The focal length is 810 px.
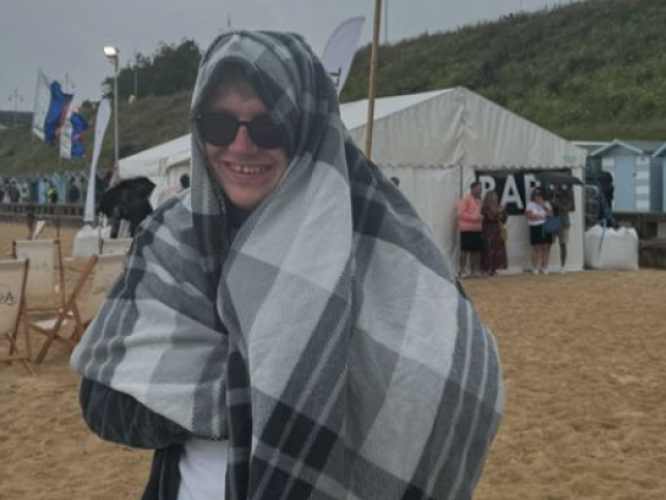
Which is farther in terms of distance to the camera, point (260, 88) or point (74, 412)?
point (74, 412)

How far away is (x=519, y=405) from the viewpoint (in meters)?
5.39

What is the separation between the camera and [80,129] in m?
20.9

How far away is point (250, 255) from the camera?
114 cm

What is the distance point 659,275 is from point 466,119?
155 inches

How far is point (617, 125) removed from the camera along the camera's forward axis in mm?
30088

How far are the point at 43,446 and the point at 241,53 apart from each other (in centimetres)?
404

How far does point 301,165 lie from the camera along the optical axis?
3.92ft

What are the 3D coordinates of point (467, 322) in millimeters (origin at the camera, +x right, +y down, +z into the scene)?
(199, 108, 1208)

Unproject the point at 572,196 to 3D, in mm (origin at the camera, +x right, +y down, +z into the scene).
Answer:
(3910, -877, 13302)

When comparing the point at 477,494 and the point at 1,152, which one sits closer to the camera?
the point at 477,494

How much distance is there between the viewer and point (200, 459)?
1.23m

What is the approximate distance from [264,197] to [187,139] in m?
14.5

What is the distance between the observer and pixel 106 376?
1254mm

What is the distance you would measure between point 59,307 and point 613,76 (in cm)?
3032

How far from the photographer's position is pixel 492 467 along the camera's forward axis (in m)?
4.25

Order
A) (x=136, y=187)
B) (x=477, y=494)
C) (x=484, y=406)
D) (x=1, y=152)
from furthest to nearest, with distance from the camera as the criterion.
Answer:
(x=1, y=152)
(x=136, y=187)
(x=477, y=494)
(x=484, y=406)

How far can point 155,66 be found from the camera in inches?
3082

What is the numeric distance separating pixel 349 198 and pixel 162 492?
56cm

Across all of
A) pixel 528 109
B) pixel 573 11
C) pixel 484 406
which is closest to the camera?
pixel 484 406

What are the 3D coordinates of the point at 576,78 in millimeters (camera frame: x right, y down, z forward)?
(10631, -7494, 35604)

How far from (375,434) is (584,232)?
44.8 feet

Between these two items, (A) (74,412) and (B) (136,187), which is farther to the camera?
(B) (136,187)
